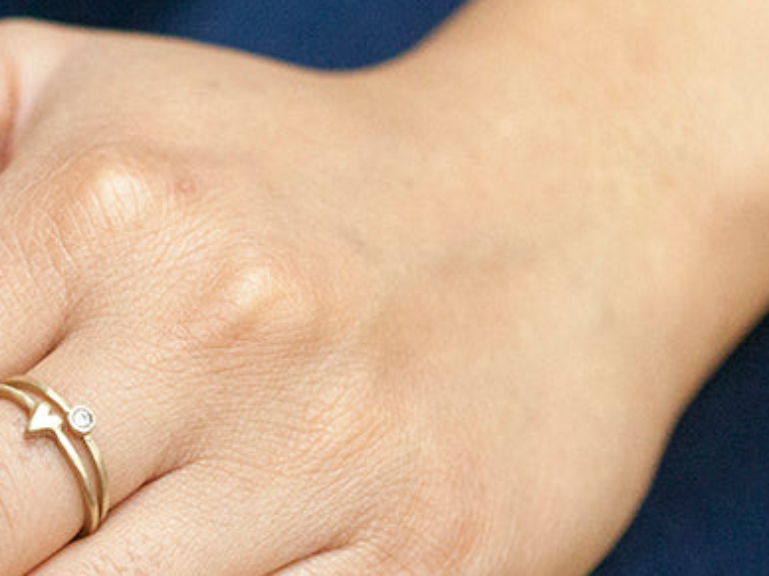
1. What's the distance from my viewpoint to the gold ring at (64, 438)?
308 mm
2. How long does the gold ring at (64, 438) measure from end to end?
18 mm
